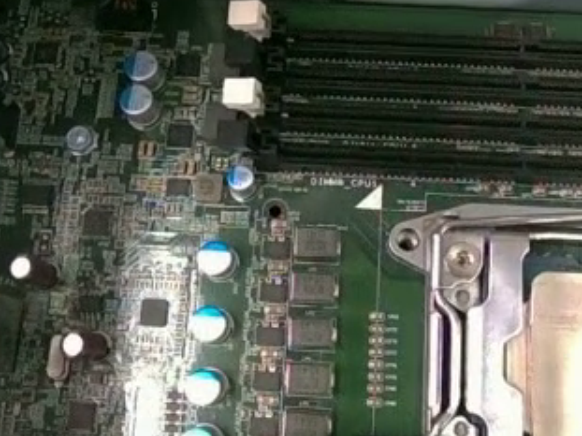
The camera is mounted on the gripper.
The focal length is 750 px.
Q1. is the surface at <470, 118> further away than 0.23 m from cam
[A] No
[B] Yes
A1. A

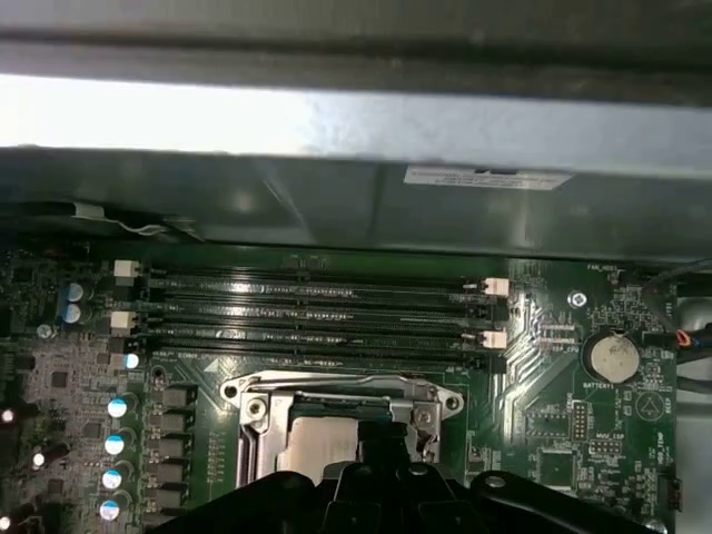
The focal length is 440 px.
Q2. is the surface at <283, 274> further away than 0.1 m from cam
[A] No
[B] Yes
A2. B

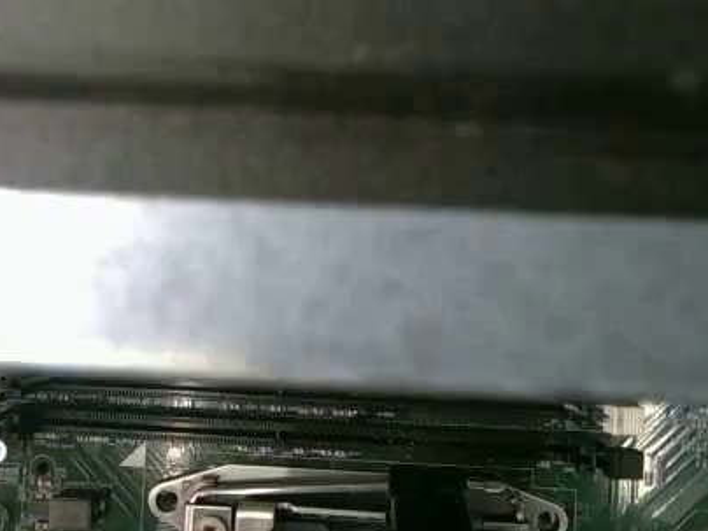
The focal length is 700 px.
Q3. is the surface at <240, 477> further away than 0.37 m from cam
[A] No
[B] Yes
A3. A

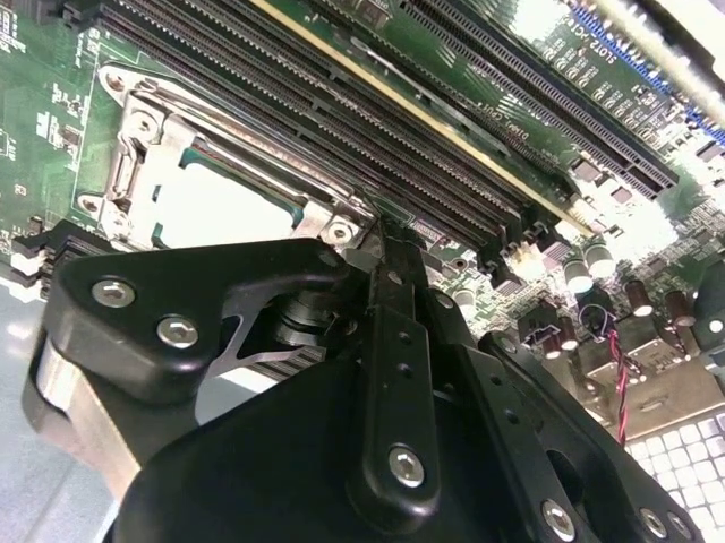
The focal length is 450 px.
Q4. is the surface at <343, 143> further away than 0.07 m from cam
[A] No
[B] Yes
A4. B

